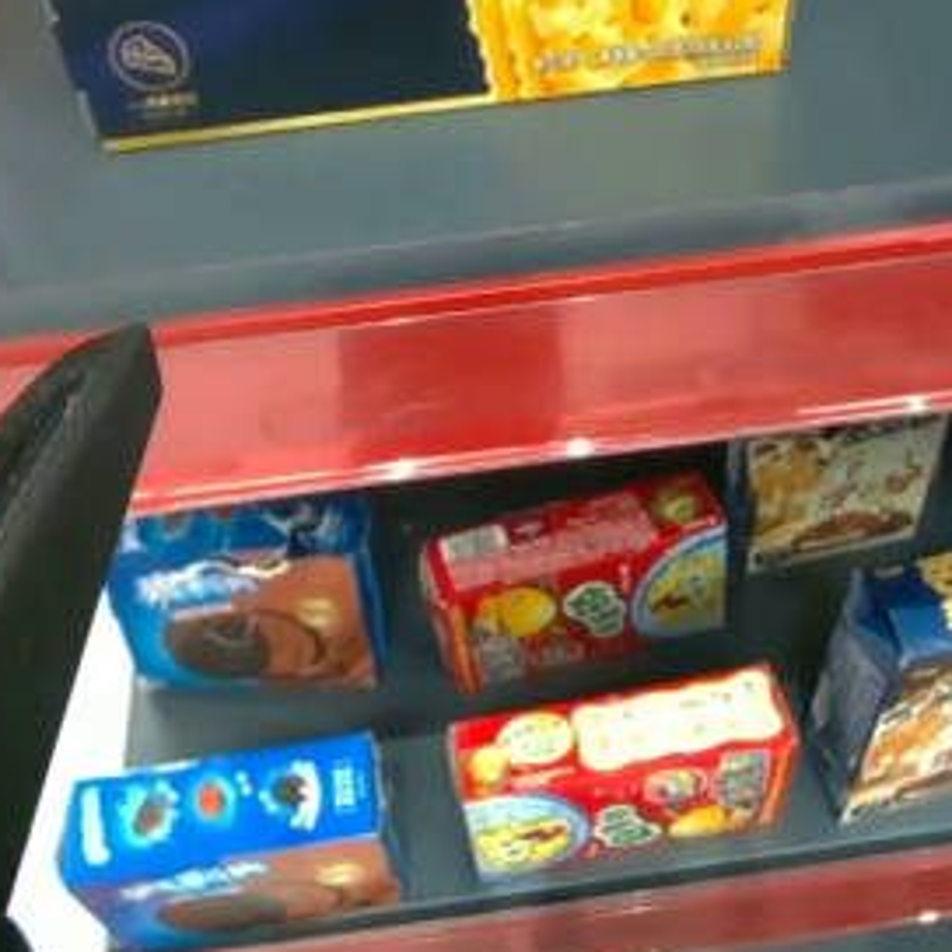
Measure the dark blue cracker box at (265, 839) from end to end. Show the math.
True span ≈ 12.5 cm
Endpoints: (65, 877), (382, 818)
Span in pixels = sqrt((382 - 65)^2 + (877 - 818)^2) = 322 px
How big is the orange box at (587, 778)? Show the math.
True span ≈ 13.9 cm
Endpoints: (463, 803), (796, 738)
Span in pixels = sqrt((796 - 463)^2 + (803 - 738)^2) = 339 px
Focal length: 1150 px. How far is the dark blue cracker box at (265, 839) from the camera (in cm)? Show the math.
Distance = focal length * true span / span in pixels = 1150 * 12.5 / 322 = 44.6 cm
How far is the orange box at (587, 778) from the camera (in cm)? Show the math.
Distance = focal length * true span / span in pixels = 1150 * 13.9 / 339 = 47.2 cm
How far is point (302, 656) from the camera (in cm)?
56.0
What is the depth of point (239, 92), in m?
0.239
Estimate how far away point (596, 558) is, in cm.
52.4
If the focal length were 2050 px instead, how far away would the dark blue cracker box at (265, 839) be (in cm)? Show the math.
Distance = focal length * true span / span in pixels = 2050 * 12.5 / 322 = 79.6 cm
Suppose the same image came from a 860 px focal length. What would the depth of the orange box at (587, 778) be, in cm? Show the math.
Distance = focal length * true span / span in pixels = 860 * 13.9 / 339 = 35.3 cm
